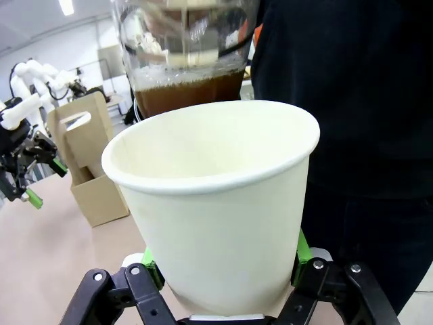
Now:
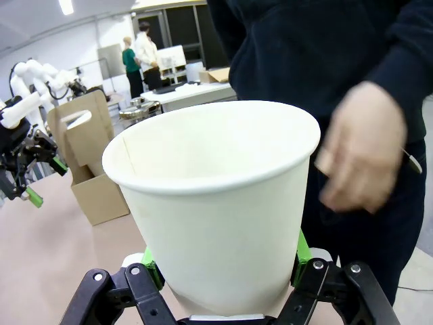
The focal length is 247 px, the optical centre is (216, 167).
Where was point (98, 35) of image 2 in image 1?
[98, 36]
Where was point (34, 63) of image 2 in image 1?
[34, 63]
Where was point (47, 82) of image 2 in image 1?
[47, 83]
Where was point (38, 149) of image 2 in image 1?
[38, 151]
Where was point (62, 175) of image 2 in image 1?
[62, 176]
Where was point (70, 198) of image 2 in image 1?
[69, 199]
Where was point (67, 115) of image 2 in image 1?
[67, 116]
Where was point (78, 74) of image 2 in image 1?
[78, 74]
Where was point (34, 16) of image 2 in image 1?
[34, 17]
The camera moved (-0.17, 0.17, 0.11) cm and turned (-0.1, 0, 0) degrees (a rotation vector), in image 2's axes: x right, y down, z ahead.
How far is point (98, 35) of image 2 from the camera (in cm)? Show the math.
Same point in image 1: (98, 36)
Lens distortion: too large to triangulate
Estimated depth ≈ 493.7 cm
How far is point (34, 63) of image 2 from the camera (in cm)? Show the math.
Same point in image 1: (34, 63)
Lens distortion: too large to triangulate
Estimated depth ≈ 151.3 cm
